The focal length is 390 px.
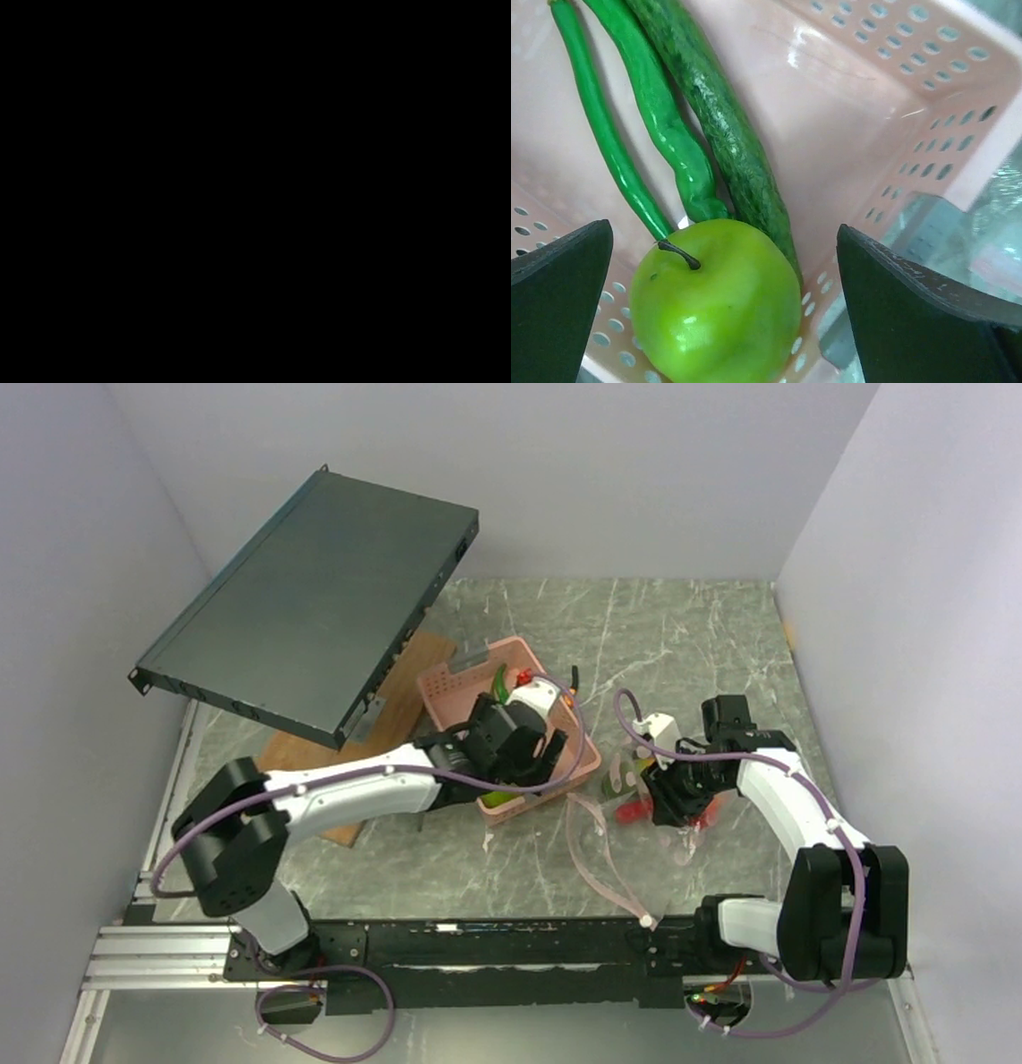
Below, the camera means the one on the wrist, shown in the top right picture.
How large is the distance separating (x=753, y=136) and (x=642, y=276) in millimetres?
92

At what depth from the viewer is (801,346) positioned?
17.7 centimetres

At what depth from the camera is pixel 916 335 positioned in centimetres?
8.5

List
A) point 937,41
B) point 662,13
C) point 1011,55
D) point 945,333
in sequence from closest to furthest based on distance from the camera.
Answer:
point 945,333 → point 1011,55 → point 937,41 → point 662,13

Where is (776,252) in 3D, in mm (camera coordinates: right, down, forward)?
(5, 29, 184)

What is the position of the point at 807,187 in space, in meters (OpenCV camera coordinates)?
(0.024, -0.002, 0.236)

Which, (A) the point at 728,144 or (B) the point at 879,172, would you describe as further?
(B) the point at 879,172

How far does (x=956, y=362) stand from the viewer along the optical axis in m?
0.070

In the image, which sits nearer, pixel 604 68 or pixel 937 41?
pixel 937 41

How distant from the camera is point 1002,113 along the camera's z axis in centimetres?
15.4

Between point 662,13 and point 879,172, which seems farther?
point 879,172

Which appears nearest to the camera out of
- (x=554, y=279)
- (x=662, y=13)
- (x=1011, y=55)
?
(x=554, y=279)

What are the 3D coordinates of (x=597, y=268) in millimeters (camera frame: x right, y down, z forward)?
(-59, 27, 130)

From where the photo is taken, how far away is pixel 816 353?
162 millimetres

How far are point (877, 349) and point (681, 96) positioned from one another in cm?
16.9

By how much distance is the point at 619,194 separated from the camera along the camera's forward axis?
0.239 metres

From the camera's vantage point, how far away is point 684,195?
209mm

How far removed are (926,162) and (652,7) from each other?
0.533ft

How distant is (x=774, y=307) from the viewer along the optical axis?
16.7 cm

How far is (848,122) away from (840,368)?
0.137 m

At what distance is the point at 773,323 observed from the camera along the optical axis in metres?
0.165

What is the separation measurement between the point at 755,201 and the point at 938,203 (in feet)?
0.293

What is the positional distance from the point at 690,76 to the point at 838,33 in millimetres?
89
